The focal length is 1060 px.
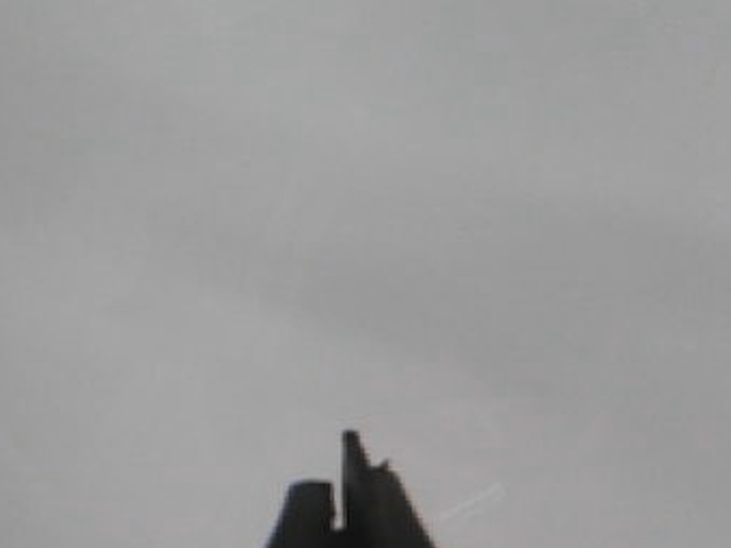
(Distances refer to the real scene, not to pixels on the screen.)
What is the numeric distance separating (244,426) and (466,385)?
80mm

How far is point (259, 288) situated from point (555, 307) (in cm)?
9.4

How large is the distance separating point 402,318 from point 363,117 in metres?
0.063

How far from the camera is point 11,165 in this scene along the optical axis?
35.9 cm

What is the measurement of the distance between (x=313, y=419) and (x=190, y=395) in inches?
1.77

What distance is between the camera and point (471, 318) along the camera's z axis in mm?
323

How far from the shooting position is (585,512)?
33.0cm

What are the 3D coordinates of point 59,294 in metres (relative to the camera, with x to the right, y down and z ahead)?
(-0.107, 0.007, 0.367)

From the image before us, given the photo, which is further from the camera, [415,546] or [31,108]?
[31,108]

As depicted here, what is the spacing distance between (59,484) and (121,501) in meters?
0.026

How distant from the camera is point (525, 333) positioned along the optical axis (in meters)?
0.319

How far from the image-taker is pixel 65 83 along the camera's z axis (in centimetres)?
34.3

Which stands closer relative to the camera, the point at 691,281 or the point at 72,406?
the point at 691,281

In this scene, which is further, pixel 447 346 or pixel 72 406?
pixel 72 406

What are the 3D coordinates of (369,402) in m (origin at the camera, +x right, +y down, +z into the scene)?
(0.001, 0.041, 0.342)

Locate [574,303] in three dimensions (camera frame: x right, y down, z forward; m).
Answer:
(0.061, 0.008, 0.312)

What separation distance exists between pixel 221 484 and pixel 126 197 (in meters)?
0.105

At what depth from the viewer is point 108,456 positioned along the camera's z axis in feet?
1.248

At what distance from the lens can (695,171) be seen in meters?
0.292

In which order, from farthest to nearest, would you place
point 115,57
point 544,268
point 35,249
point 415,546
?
point 35,249 → point 115,57 → point 544,268 → point 415,546

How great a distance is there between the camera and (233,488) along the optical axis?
0.368 m

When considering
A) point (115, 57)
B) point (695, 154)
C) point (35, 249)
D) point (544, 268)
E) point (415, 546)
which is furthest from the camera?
point (35, 249)

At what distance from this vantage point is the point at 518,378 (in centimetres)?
32.4
